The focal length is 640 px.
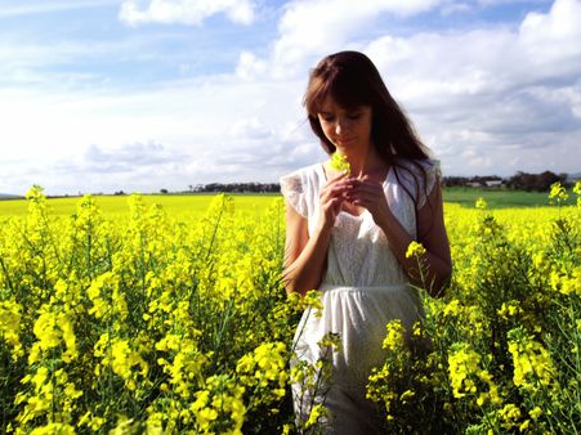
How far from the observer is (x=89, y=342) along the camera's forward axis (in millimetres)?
2750

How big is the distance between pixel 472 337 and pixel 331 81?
1259mm

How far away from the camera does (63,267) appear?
398cm

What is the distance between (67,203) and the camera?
22664 millimetres

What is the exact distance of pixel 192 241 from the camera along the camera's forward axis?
591cm

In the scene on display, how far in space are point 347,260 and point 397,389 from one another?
59cm

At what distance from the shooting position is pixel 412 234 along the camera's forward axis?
291 cm

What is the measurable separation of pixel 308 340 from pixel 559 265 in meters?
1.11

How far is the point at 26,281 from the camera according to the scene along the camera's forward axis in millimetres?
3754

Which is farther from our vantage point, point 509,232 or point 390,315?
point 509,232

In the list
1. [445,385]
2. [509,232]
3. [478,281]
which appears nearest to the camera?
[445,385]

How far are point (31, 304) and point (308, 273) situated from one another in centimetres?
167

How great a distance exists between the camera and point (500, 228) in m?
3.40

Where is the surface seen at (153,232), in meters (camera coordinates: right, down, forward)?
(-0.95, 0.10, 4.41)

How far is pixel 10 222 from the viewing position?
5.59 metres

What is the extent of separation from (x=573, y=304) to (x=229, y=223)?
2928mm

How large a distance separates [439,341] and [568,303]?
1046mm

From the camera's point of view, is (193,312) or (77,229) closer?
(193,312)

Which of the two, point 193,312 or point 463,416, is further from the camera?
point 193,312

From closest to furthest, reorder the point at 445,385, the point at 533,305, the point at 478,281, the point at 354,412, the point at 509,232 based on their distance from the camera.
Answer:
the point at 445,385, the point at 354,412, the point at 533,305, the point at 478,281, the point at 509,232

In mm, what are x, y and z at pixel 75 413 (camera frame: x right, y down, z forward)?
(-744, 679, 2190)

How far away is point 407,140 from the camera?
3.01 meters

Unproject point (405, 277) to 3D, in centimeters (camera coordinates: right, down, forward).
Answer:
(51, 27, 288)
